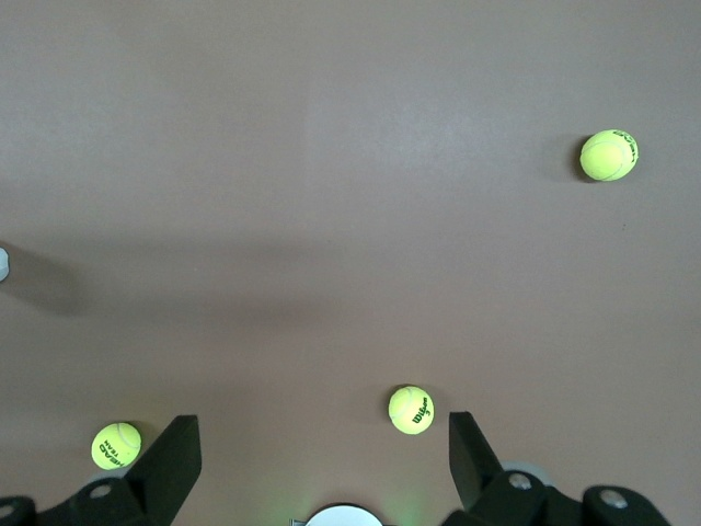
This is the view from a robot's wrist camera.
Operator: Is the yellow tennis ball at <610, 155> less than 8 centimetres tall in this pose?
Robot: Yep
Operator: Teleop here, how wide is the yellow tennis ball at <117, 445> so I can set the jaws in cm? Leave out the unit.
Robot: 6.9
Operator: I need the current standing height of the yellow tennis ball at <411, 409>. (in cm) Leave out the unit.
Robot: 5.5
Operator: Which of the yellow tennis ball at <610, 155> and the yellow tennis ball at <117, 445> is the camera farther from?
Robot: yellow tennis ball at <117, 445>
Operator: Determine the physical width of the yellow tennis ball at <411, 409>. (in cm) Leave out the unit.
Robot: 6.5
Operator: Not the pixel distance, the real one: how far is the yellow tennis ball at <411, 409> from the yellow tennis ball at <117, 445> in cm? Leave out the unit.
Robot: 45.8
